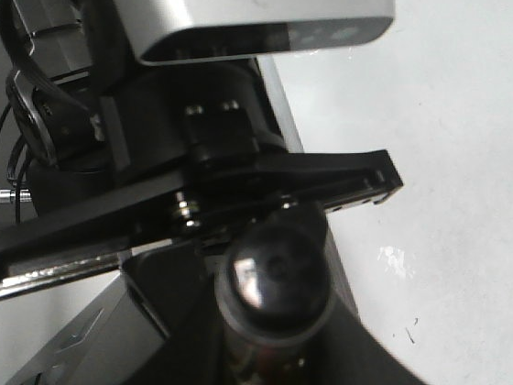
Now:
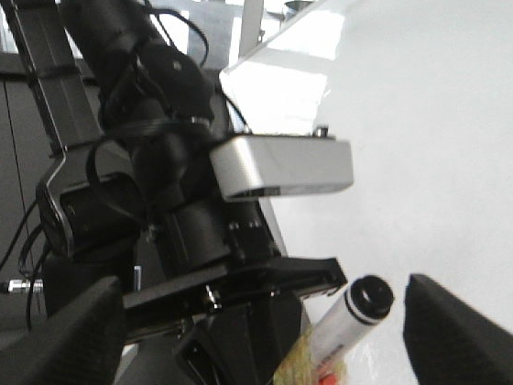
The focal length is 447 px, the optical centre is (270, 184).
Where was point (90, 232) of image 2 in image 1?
[73, 134]
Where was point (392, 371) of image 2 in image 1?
[433, 295]
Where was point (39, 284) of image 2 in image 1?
[26, 194]
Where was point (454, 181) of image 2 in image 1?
out of view
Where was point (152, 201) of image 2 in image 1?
moved
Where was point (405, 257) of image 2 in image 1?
[453, 161]
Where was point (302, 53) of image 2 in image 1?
out of view
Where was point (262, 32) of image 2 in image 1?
out of view
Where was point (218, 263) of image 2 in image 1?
moved
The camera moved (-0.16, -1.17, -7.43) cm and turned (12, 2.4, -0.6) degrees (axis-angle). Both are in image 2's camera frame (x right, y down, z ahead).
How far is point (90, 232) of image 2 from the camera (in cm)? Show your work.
Same point in image 1: (73, 134)
Lens distortion: small
Without the rotation = (73, 134) rotated by (-12, -2.4, 0.6) degrees = (51, 226)
Shift in x = 51 - 90 = -39 px
Pixels from centre = 51 - 270 = -219 px
Depth = (focal length * move right - pixels from centre * move ahead) / shift = (447 * (-0.16) - (-219) * (-7.43)) / (-39) = (-71.52 - 1627.17) / (-39) = -1698.69 / (-39) = 43.6 cm
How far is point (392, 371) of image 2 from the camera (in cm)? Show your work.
Same point in image 1: (433, 295)
Lens distortion: small
Without the rotation = (433, 295) rotated by (-12, -2.4, 0.6) degrees = (422, 401)
Shift in x = 422 - 392 = 30 px
Pixels from centre = 422 - 270 = 152 px
Depth = (focal length * move right - pixels from centre * move ahead) / shift = (447 * (-0.16) - 152 * (-7.43)) / 30 = (-71.52 - (-1129.36)) / 30 = 1057.84 / 30 = 35.3 cm
